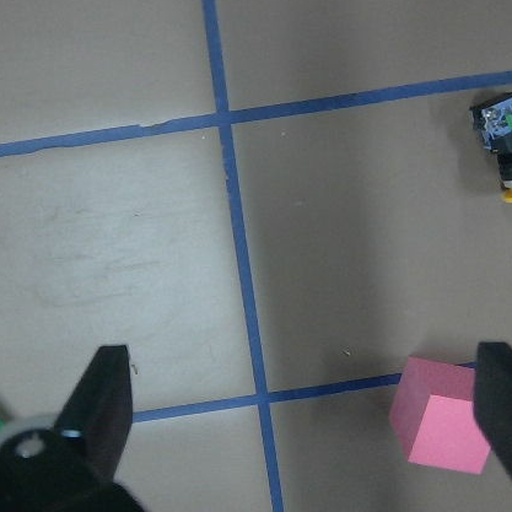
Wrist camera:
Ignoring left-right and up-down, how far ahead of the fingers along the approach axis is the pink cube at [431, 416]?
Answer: 0.25 metres
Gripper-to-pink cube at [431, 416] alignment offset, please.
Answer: Right by 0.11 metres, then down by 0.17 metres
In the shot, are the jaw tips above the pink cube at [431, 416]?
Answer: Yes
